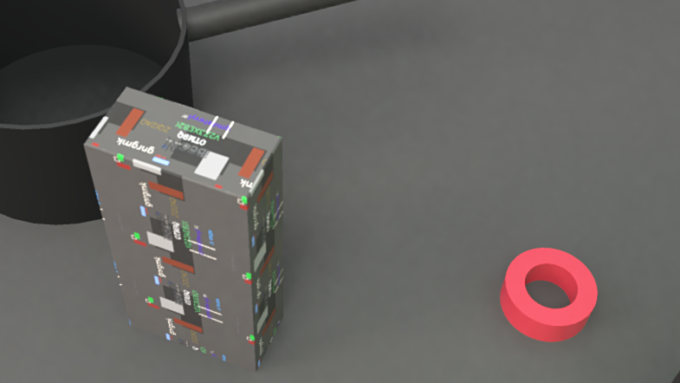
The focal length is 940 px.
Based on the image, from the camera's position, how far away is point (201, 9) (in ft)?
1.935

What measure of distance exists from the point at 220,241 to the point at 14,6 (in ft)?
1.001

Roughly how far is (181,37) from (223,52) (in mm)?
129

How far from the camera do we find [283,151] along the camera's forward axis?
0.648m

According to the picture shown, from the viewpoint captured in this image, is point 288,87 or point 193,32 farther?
point 288,87

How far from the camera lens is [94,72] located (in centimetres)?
68.0

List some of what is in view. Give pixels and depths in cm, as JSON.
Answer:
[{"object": "box", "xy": [192, 223], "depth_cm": 44.7}, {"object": "pot", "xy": [86, 60], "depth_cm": 68.7}]

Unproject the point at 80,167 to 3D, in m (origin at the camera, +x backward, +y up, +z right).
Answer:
(-0.561, 0.014, -0.155)

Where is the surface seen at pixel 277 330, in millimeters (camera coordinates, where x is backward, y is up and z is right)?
(-563, -83, -37)

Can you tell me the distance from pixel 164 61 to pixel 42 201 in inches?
5.94

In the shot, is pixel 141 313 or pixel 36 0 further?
pixel 36 0

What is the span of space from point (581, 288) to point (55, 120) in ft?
1.207

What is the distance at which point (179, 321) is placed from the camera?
53.1cm

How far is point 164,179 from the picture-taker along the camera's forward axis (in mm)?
427

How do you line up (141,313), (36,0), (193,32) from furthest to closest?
1. (36,0)
2. (193,32)
3. (141,313)

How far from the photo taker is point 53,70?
0.680 meters

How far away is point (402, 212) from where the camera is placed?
24.42 inches

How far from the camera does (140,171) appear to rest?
1.407 feet
